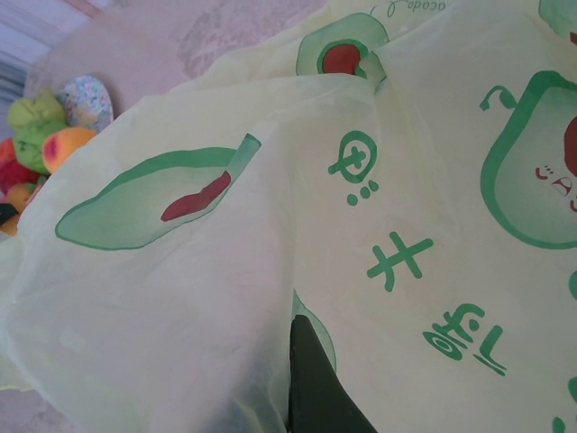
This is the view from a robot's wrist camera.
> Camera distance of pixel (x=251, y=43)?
I'd say 32.5 cm.
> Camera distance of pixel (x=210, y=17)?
I'd say 36.7 cm.
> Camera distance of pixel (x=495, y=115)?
I'd say 20.5 cm.
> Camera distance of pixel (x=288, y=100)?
I'd say 25.4 cm.
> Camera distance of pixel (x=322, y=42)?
I'd say 26.4 cm.
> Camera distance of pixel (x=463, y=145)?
I'd say 21.2 cm.
